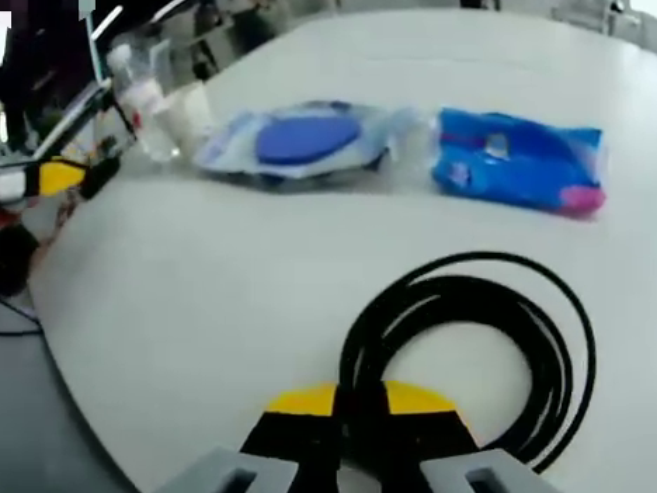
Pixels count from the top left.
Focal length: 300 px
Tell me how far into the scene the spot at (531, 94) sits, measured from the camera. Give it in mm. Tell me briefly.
It's 242 millimeters away.
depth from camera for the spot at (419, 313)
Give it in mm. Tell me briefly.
Its depth is about 136 millimeters.
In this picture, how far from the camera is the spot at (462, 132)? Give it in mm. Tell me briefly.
It's roughly 186 millimeters from the lens.
